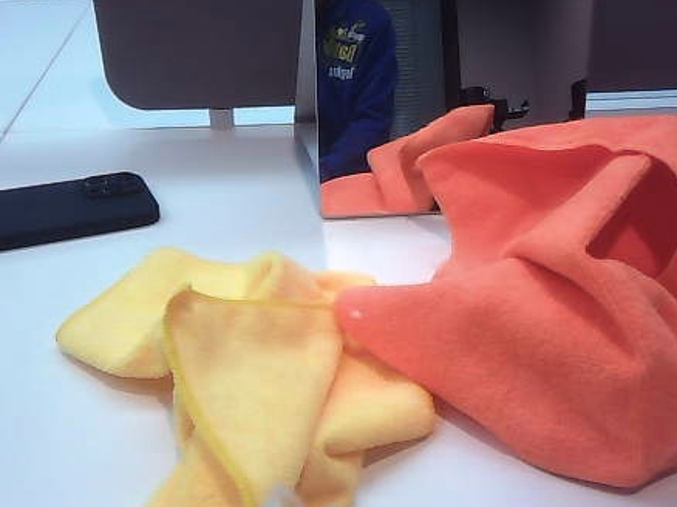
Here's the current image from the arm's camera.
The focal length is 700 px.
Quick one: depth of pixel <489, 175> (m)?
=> 0.449 m
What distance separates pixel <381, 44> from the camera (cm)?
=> 49.9 cm
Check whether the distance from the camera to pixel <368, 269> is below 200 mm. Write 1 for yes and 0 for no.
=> 0
